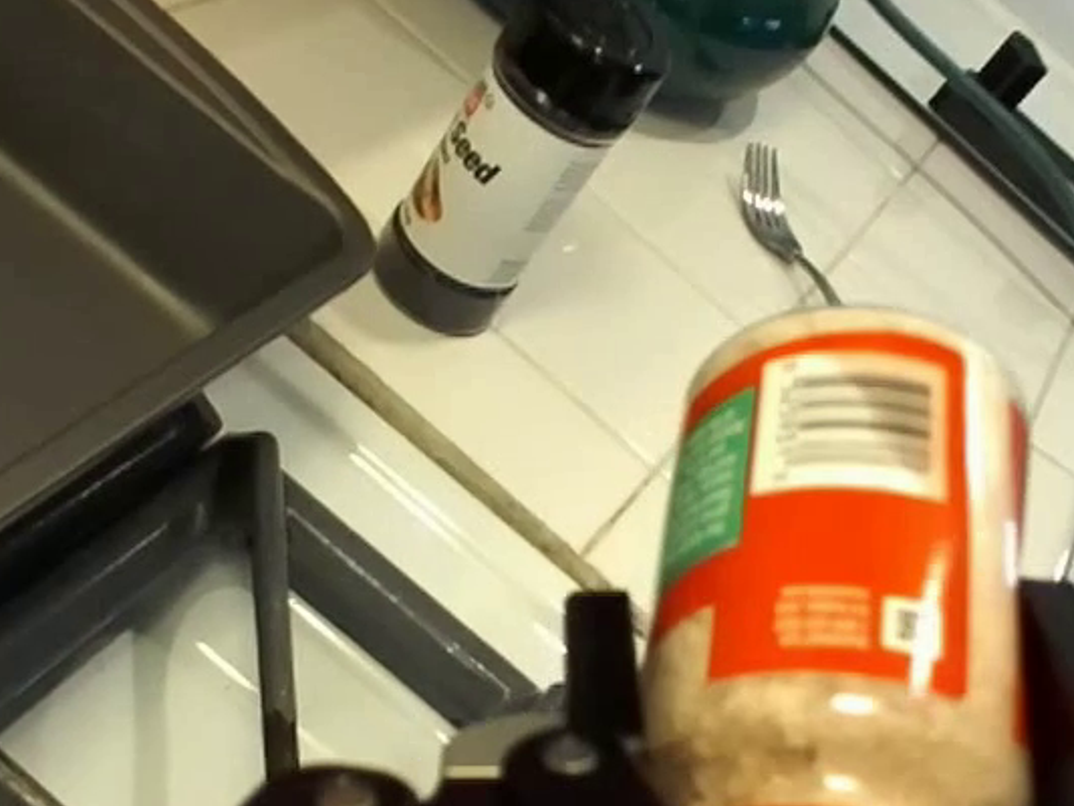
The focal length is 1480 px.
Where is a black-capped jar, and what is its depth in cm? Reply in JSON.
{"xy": [514, 162], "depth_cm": 42.0}
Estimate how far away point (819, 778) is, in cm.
13.5
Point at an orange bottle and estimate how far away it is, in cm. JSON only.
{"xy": [843, 663], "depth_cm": 13.9}
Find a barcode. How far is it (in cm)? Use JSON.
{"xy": [855, 426], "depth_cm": 15.7}
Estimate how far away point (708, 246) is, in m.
0.594
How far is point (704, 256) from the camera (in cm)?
58.5
